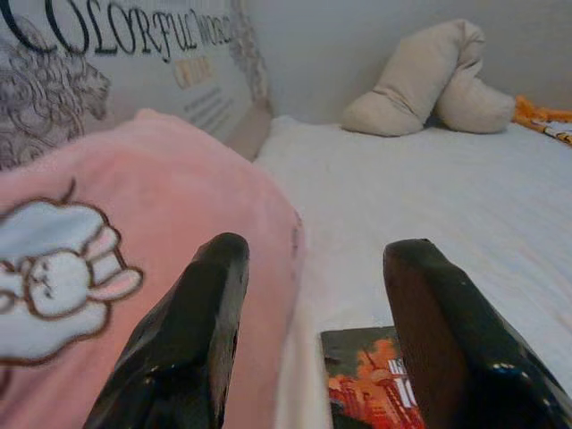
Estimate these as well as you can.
In this photo, of the spot at (332, 263) and the spot at (453, 220), the one closer to the camera is the spot at (332, 263).
In this photo, of the spot at (489, 88) and the spot at (310, 323), the one closer to the camera is the spot at (310, 323).
In this photo, of the spot at (141, 267) and the spot at (184, 281), the one closer to the camera is the spot at (184, 281).
In camera coordinates, the spot at (416, 89) has a depth of 101 cm.
The Euclidean distance from the spot at (489, 88) to the spot at (453, 220) measures 65 cm.
